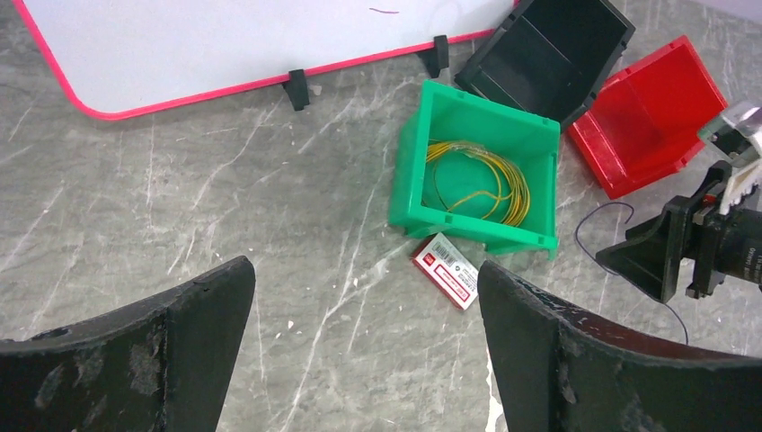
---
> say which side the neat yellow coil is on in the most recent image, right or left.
right
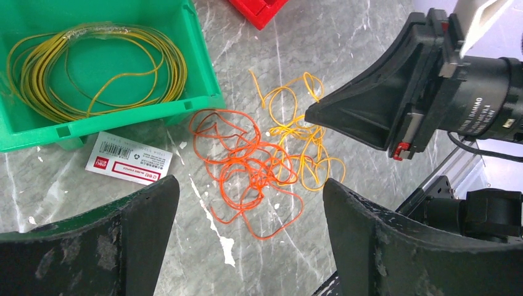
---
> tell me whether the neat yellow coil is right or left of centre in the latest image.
left
